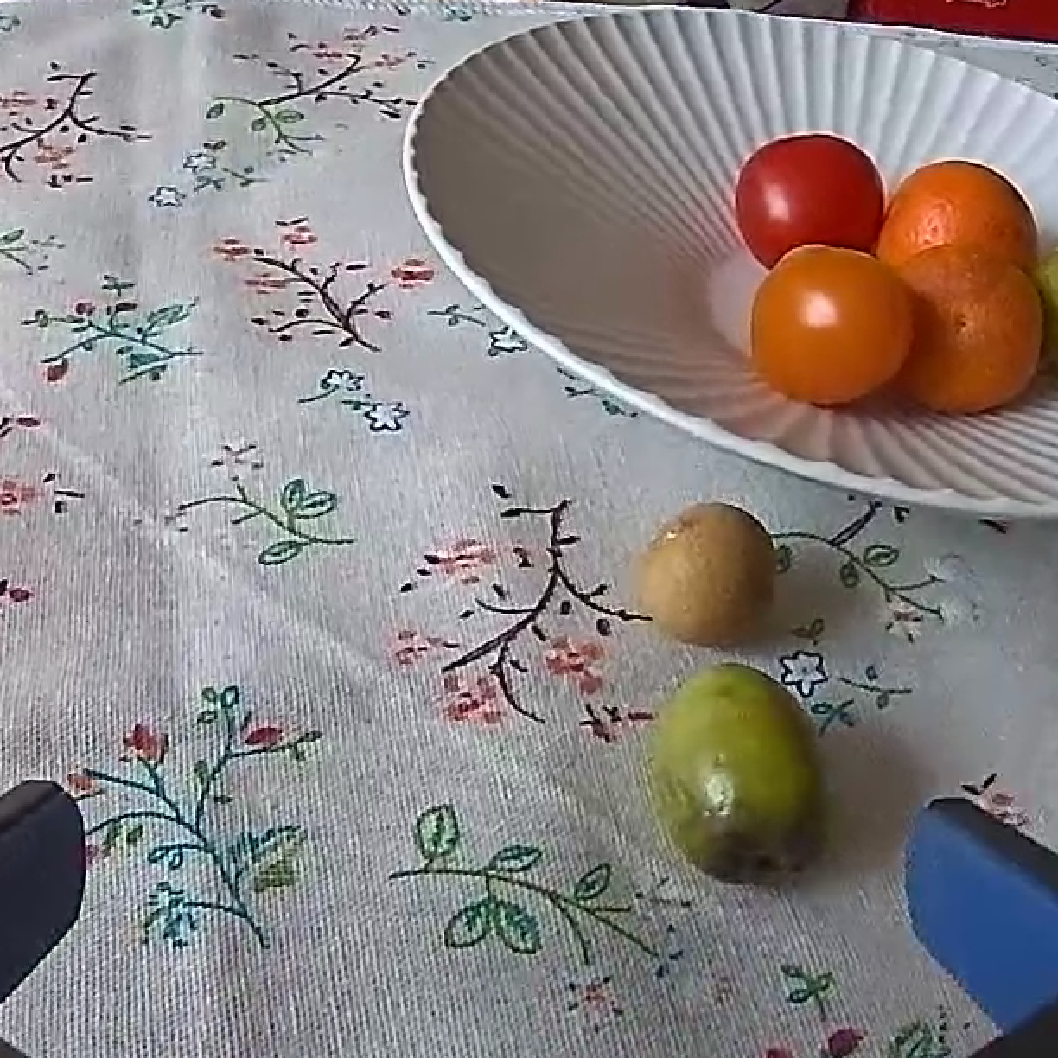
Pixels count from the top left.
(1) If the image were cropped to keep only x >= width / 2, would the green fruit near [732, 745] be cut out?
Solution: no
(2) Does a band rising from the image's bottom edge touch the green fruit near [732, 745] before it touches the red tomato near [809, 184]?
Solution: yes
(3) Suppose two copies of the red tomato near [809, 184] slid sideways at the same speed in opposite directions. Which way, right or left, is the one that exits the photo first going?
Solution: right
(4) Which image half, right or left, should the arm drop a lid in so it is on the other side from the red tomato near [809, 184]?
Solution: left
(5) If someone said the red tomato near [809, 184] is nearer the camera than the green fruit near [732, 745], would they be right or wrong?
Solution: wrong
